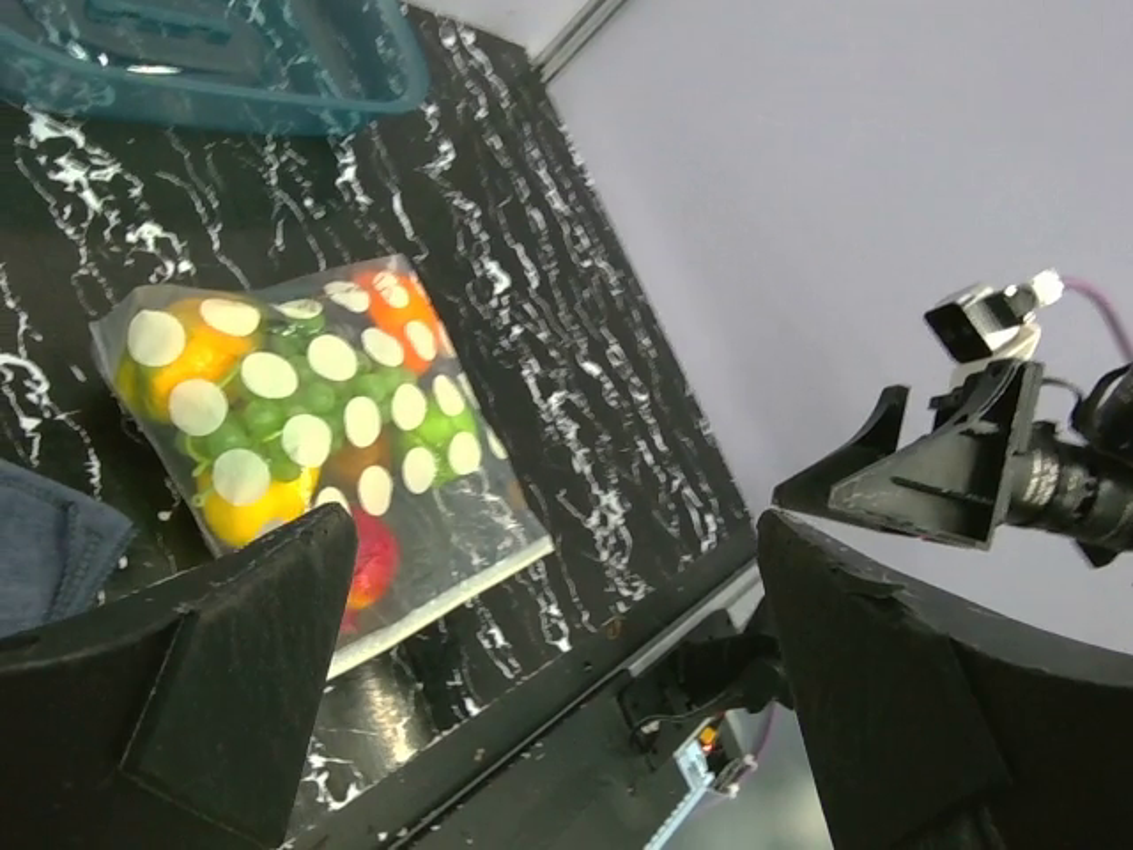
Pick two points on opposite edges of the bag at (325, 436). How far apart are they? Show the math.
Physical size ≈ 23.1 cm
Edges: (240, 292), (432, 618)
Apparent size = sqrt((432 - 240)^2 + (618 - 292)^2) = 378 px
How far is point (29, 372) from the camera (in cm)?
37.6
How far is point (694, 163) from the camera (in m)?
0.87
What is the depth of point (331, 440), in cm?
38.3
